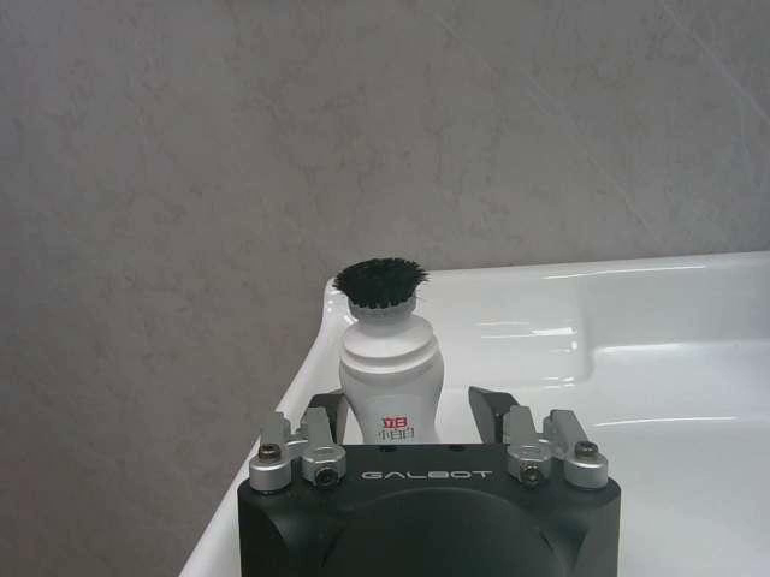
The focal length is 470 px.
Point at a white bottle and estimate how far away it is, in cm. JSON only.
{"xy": [391, 363], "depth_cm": 17.2}
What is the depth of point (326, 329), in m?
0.376
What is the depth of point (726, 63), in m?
0.329
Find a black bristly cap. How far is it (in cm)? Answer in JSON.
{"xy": [378, 283], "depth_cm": 17.1}
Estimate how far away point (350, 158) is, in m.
0.384
